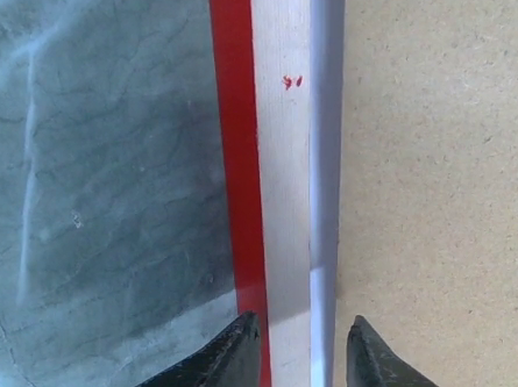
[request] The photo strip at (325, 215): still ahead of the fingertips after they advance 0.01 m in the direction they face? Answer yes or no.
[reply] yes
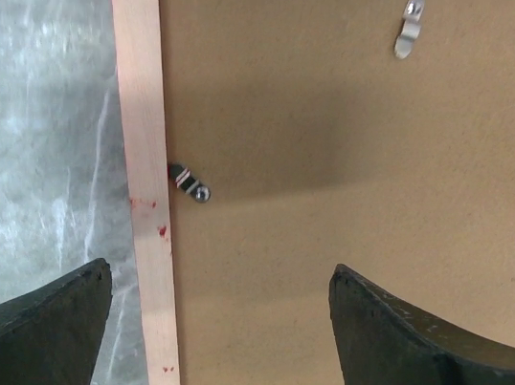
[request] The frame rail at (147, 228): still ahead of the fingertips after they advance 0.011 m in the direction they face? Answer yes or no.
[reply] yes
